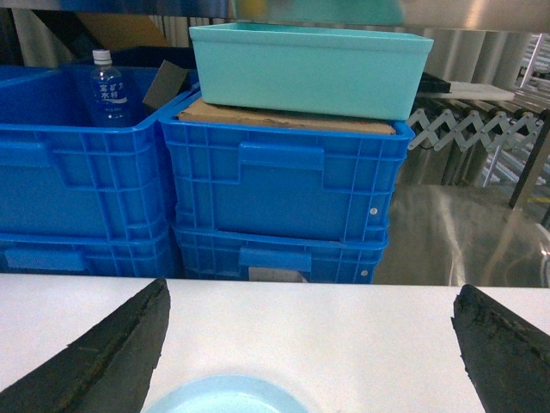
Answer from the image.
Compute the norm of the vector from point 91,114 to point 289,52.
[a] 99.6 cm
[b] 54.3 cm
[b]
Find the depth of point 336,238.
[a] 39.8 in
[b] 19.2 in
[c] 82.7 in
[b]
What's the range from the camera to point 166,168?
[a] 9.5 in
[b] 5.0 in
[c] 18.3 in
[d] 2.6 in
[c]
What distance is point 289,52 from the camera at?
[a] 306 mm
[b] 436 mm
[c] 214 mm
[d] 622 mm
[b]
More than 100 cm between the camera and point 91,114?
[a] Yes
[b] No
[b]
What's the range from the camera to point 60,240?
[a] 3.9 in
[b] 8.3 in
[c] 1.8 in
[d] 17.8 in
[d]
